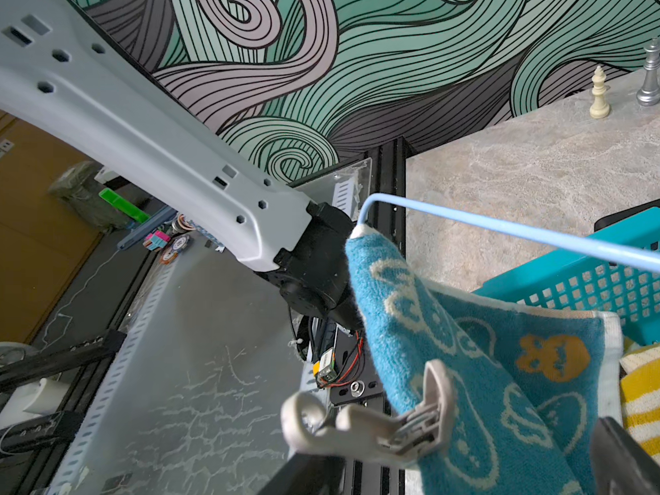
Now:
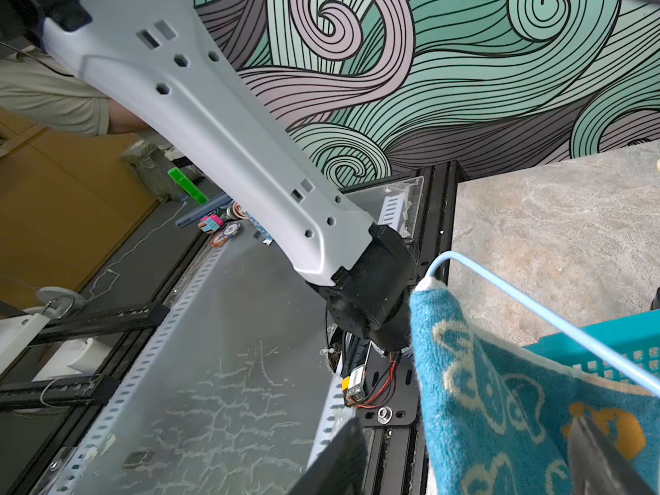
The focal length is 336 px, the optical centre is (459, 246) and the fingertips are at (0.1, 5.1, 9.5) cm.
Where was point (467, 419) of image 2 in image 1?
[412, 338]
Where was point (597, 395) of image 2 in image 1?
[543, 325]
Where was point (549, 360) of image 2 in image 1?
[494, 300]
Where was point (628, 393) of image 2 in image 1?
[571, 318]
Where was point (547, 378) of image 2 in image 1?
[494, 316]
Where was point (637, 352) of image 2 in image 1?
[572, 279]
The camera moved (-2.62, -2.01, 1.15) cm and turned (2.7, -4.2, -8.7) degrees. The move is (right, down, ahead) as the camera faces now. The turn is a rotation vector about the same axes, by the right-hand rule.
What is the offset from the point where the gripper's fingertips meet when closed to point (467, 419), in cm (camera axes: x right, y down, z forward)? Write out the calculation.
Same point in image 1: (412, 338)
Lens distortion: small
Without the rotation = (412, 338) rotated by (-2.7, 4.2, 8.7) degrees = (422, 348)
Shift in y = 348 - 419 = -71 px
Pixels from centre = 348 - 246 = 102 px
Depth = (focal length * move down - pixels from centre * move ahead) / shift = (336 * (-2.01) - 102 * 1.15) / (-71) = (-675.36 - 117.3) / (-71) = -792.66 / (-71) = 11.2 cm
Right of the camera: about 0.3 cm
Down from the camera: about 5.4 cm
Offset = (right, down, depth) - fingertips = (0.3, 5.4, 11.2) - (0.1, 5.1, 9.5) = (0.2, 0.3, 1.7) cm
If I closed now, would that point be between the fingertips? maybe
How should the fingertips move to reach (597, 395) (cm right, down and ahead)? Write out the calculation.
Same point in image 1: (543, 325)
Lens distortion: small
Without the rotation = (543, 325) rotated by (-2.7, 4.2, 8.7) degrees = (556, 358)
Shift in x = 556 - 597 = -41 px
Pixels from centre = 556 - 459 = 97 px
Depth = (focal length * move right - pixels from centre * move ahead) / shift = (336 * (-2.62) - 97 * 1.15) / (-41) = (-880.32 - 111.55) / (-41) = -991.87 / (-41) = 24.2 cm
Right of the camera: about 9.9 cm
Down from the camera: about 10.1 cm
Offset = (right, down, depth) - fingertips = (9.9, 10.1, 24.2) - (0.1, 5.1, 9.5) = (9.8, 5.0, 14.7) cm
If I closed now, would that point be between the fingertips? no
